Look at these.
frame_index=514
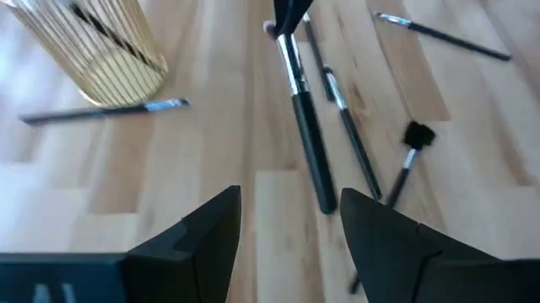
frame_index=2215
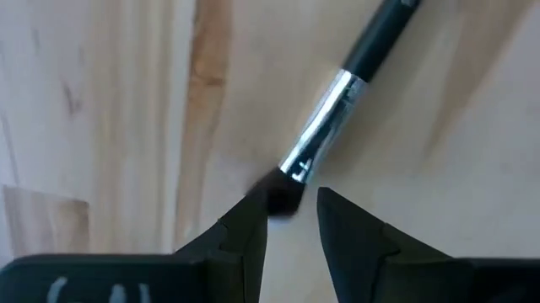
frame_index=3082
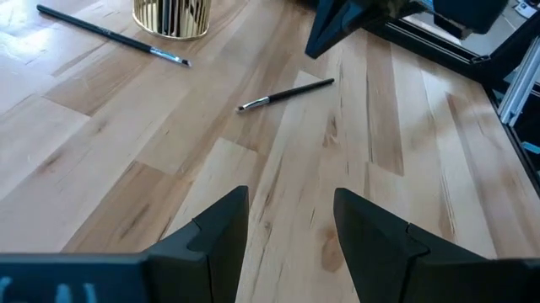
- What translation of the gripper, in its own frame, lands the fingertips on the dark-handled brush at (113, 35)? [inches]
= 6.3 left, 2.9 up and 7.1 forward
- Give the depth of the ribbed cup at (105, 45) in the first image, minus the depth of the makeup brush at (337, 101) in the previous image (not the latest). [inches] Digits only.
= 4.2
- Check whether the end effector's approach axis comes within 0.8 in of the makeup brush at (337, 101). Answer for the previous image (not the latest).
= no
